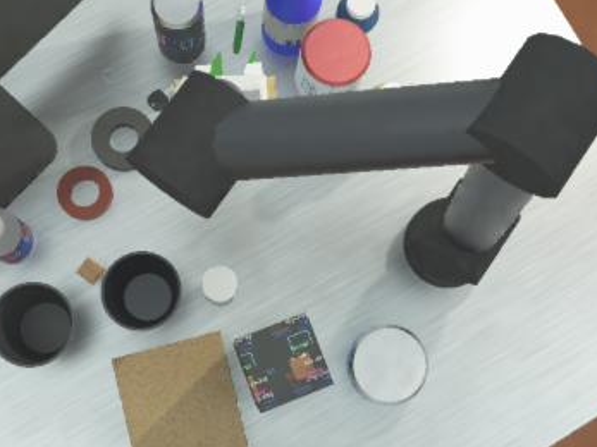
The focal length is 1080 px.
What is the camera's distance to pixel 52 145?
46.68 inches

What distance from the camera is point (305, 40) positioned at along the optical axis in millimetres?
1117

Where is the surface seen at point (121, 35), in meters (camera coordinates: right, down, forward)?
(-0.199, -0.212, 1.217)

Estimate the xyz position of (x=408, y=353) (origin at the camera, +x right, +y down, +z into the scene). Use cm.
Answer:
(11.7, 13.7, 115.4)

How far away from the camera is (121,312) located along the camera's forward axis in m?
1.14

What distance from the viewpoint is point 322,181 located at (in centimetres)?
120.9

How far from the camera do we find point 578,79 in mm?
671

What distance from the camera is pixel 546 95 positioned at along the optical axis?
0.67 metres

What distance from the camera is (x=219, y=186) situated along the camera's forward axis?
771mm

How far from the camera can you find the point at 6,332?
111.8cm

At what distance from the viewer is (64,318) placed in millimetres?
1167
